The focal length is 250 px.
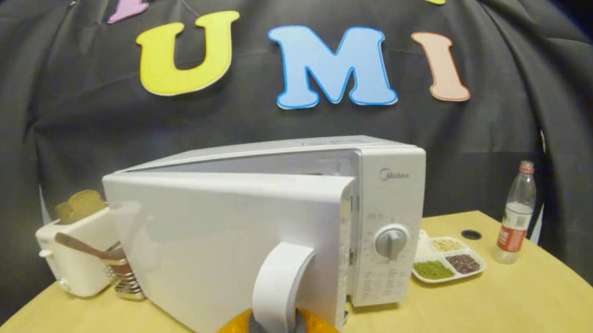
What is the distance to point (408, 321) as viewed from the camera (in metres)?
0.274

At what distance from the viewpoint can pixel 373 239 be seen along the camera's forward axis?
0.936 ft

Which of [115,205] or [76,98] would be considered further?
[76,98]

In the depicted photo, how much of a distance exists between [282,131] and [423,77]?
0.500m

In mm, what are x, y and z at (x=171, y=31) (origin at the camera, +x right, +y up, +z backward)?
(-380, 516, -623)

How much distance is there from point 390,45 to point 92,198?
955mm

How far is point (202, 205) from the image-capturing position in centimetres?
16.0

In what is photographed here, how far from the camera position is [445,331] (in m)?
0.236

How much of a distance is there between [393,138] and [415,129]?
0.084 metres

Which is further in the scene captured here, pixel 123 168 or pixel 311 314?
pixel 123 168

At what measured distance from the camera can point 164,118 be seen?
640 mm

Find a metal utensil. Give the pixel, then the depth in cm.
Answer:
(123, 274), 33.7 cm

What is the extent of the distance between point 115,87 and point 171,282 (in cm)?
72.0

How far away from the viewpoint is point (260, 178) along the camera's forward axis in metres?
0.148

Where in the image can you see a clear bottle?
(516,215)

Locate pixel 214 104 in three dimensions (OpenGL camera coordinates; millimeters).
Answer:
(-224, 205, -655)

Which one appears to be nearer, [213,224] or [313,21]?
[213,224]

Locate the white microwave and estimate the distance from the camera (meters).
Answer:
[385, 227], 0.281 meters

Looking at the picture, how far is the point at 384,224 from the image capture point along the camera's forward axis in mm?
281

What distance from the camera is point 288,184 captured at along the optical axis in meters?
0.134

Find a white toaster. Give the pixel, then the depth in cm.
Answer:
(79, 254), 31.5 cm
